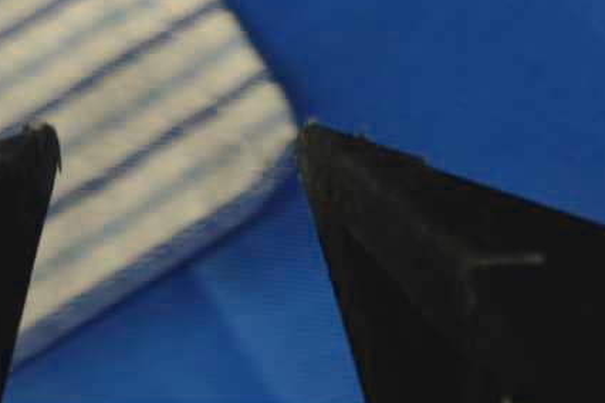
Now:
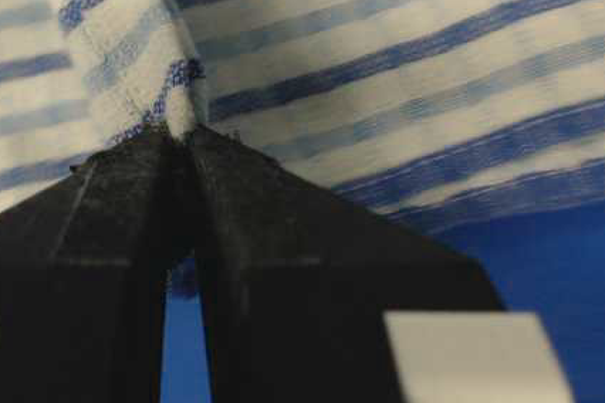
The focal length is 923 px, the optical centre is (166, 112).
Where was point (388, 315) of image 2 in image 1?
on the gripper
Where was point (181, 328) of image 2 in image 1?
out of view
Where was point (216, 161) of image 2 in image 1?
on the gripper
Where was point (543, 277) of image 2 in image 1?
out of view
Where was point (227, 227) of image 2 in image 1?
on the gripper
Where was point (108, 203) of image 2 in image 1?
on the gripper
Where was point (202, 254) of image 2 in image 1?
on the gripper
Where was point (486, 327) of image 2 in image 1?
on the gripper
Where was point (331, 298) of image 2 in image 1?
on the gripper
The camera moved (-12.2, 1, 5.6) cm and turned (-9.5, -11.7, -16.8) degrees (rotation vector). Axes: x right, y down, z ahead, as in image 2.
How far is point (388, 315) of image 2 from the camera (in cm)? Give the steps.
In image 1: it moves with the camera, so can't triangulate
Estimated depth ≈ 7.9 cm
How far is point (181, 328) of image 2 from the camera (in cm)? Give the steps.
In image 1: out of view, so can't triangulate
Estimated depth ≈ 22.2 cm
